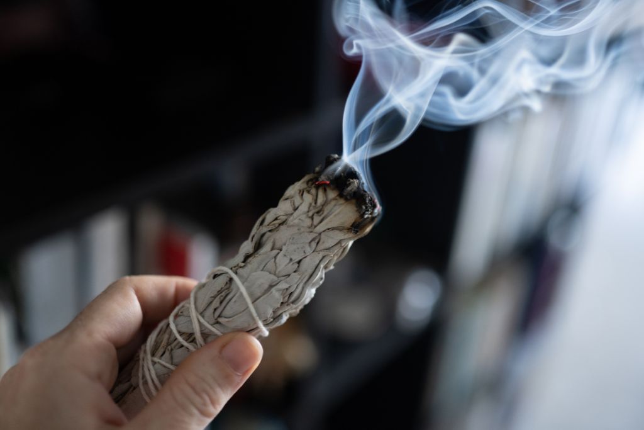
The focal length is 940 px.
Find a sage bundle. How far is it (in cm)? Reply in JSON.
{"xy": [258, 277], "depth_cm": 28.6}
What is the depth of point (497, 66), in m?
0.40
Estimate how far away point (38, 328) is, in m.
0.42
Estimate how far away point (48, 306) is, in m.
0.42
